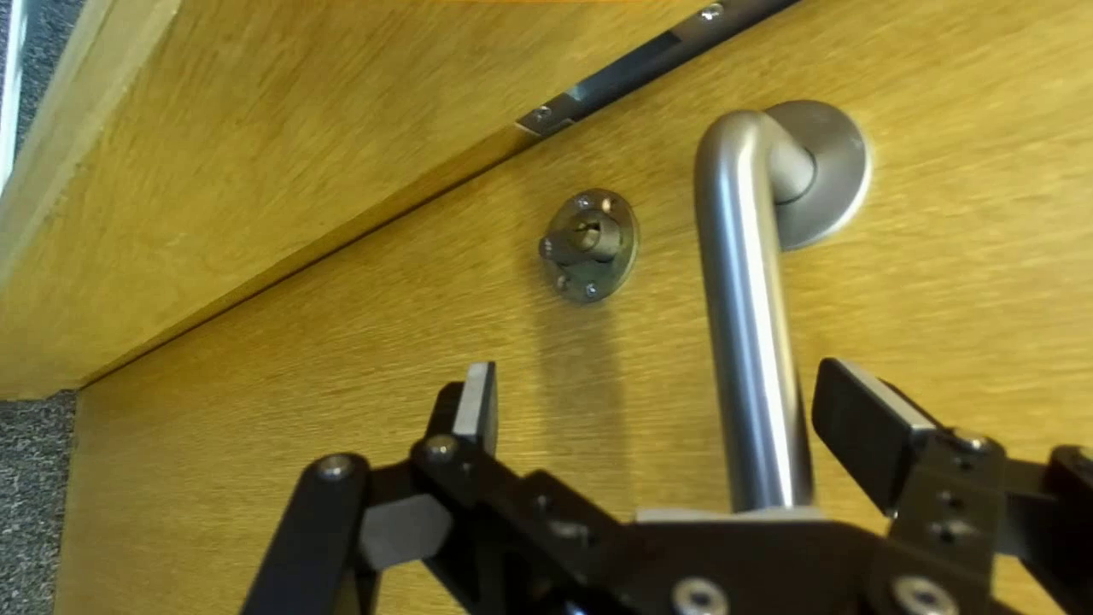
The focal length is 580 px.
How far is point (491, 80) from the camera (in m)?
0.205
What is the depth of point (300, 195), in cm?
27.6
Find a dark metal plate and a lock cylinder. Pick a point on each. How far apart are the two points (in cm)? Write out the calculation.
Dark metal plate: at (624, 77), depth ≈ 21.5 cm
Lock cylinder: at (590, 243), depth ≈ 22.3 cm
Difference across the image ≈ 6.1 cm
Depth difference = 22.3 - 21.5 = 0.8 cm
Total distance = √(difference across the image² + depth difference²) = √(6.1² + 0.8²) = 6.2 cm
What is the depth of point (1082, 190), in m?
0.131
